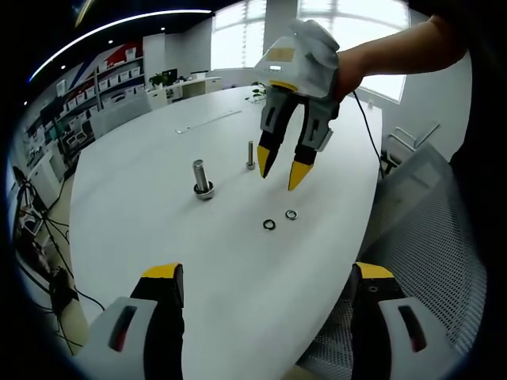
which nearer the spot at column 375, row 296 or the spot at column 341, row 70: The spot at column 375, row 296.
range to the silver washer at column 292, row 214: 10 inches.
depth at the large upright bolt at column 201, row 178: 10 inches.
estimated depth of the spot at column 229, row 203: 11 inches.
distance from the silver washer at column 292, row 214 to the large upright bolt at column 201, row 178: 6 inches.
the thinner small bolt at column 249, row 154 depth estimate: 13 inches.
